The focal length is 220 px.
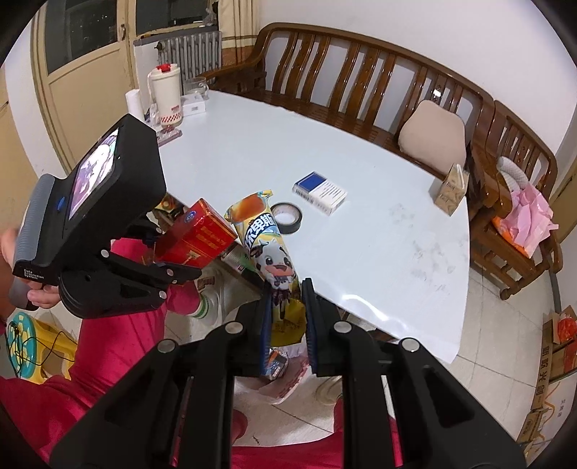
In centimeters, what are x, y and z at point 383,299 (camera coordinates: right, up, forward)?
(13.8, -9.8, 29.2)

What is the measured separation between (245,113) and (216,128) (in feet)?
0.426

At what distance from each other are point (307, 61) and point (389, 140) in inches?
31.79

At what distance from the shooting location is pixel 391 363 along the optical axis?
0.062m

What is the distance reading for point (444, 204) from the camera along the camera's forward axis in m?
0.418

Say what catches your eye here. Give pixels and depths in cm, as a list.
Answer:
- snack wrapper [267, 245]: 10.7 cm

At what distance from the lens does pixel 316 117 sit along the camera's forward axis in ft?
3.892

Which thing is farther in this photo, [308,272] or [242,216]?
[308,272]

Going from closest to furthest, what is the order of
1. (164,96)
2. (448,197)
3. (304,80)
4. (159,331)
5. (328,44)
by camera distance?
(159,331) → (448,197) → (164,96) → (328,44) → (304,80)

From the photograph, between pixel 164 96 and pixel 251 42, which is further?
pixel 251 42

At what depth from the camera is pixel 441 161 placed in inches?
36.44

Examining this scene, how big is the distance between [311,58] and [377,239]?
1477mm

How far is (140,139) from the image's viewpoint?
0.097 metres

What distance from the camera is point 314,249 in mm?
335

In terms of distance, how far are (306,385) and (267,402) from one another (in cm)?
25.9

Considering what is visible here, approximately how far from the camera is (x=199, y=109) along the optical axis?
591 millimetres

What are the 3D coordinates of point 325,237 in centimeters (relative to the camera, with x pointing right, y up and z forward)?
(5.8, -0.9, 35.0)

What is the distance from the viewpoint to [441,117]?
2.936 feet
